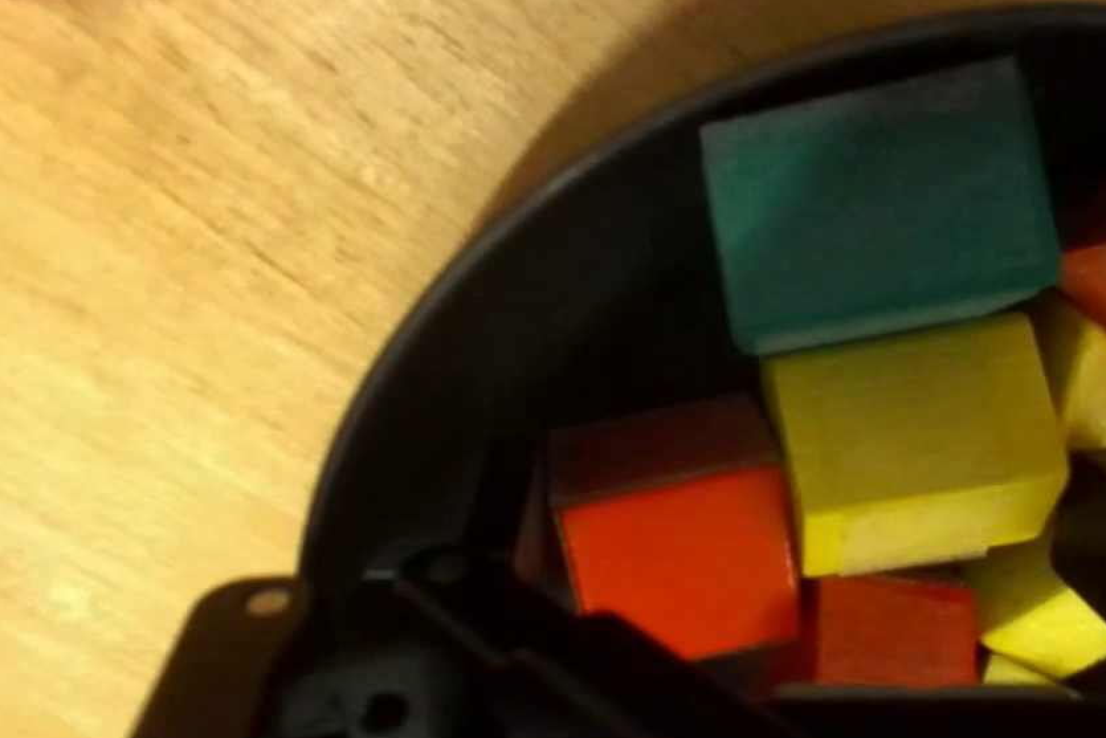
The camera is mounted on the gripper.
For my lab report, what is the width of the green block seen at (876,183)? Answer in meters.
0.041 m
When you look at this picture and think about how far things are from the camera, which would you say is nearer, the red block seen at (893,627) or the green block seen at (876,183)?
the green block
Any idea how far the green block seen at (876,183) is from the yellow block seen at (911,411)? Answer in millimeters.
38 mm
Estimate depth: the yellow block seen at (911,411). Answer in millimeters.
145 mm
